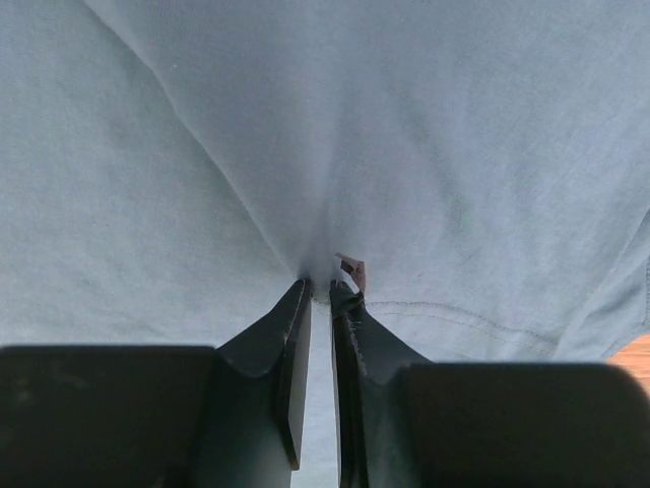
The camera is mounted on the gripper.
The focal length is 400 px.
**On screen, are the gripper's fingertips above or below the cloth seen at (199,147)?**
below

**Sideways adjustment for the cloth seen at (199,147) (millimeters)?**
left: 38 mm

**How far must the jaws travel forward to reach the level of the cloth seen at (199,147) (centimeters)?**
2.3 cm

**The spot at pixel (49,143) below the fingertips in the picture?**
no

